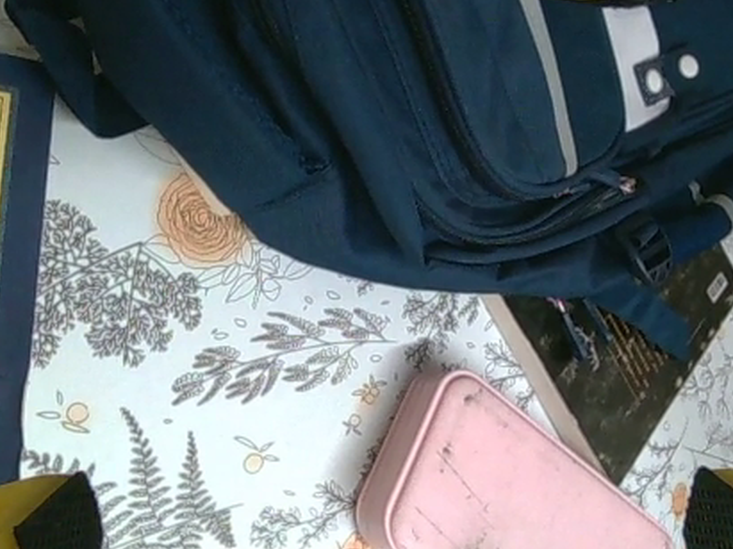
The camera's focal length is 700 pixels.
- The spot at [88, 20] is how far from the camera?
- About 23 centimeters
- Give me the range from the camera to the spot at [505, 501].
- About 33 centimeters
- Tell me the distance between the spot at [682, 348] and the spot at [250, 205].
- About 31 centimeters
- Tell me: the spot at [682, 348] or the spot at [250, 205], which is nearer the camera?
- The spot at [250, 205]
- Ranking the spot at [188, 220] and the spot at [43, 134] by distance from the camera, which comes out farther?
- The spot at [188, 220]
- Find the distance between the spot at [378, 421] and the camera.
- About 33 centimeters
